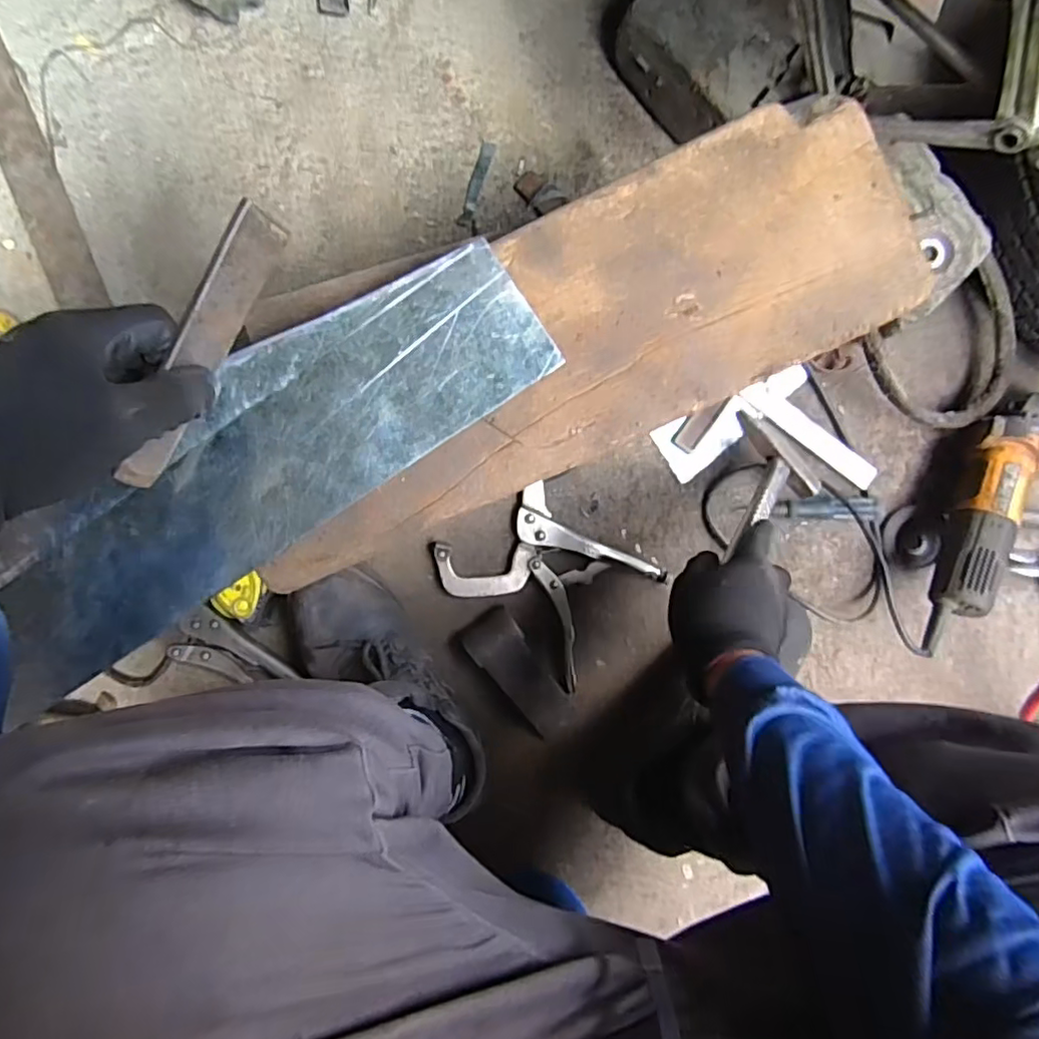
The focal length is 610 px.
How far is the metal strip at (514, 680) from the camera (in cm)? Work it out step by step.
Edge pixels: (475, 618), (560, 731)
Physical span across the view ≈ 15.1 cm
Apparent span = sqrt((560 - 475)^2 + (731 - 618)^2) = 141 px
Depth = focal length * physical span / apparent span = 610 * 15.1 / 141 = 65.3 cm
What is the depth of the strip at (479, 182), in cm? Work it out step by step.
Edge pixels: (487, 142), (466, 227)
Physical span across the view ≈ 9.6 cm
Apparent span = sqrt((487 - 466)^2 + (227 - 142)^2) = 88 px
Depth = focal length * physical span / apparent span = 610 * 9.6 / 88 = 66.5 cm
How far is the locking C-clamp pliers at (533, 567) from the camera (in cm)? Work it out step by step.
Edge pixels: (430, 547), (575, 668)
Physical span across the view ≈ 20.5 cm
Apparent span = sqrt((575 - 430)^2 + (668 - 547)^2) = 189 px
Depth = focal length * physical span / apparent span = 610 * 20.5 / 189 = 66.2 cm
